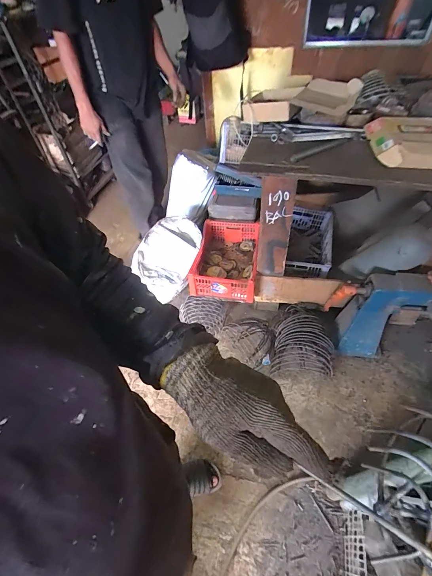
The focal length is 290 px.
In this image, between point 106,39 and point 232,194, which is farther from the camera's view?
point 232,194

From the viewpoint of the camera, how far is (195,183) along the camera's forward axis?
1.606 metres

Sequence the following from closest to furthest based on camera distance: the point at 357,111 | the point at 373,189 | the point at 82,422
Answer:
1. the point at 82,422
2. the point at 357,111
3. the point at 373,189

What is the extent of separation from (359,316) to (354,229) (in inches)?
30.92

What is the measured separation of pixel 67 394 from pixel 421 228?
3.909ft

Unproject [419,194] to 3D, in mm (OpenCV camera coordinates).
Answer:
(889, -410, 1255)

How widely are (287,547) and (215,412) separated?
102.3cm

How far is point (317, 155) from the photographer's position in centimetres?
109.7

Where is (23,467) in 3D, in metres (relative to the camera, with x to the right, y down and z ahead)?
(-0.118, 0.110, 0.176)

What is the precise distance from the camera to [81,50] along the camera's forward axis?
1.119 metres

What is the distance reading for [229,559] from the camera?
0.924 m

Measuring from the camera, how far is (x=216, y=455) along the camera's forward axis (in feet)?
3.646

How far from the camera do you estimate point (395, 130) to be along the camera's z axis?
3.359 ft

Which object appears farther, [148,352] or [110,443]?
[148,352]

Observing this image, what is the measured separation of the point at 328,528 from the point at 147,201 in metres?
1.585

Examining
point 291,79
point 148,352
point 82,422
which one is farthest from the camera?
point 291,79

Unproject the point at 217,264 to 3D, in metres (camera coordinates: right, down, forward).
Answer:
(0.009, -0.123, 1.528)

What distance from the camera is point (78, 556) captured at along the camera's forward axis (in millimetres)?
180

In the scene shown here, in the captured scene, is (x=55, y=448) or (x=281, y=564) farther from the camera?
(x=281, y=564)

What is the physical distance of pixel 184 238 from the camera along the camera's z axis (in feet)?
4.744

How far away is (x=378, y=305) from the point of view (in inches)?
44.50

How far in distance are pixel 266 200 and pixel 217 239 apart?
607mm

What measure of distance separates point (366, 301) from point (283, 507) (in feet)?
2.656
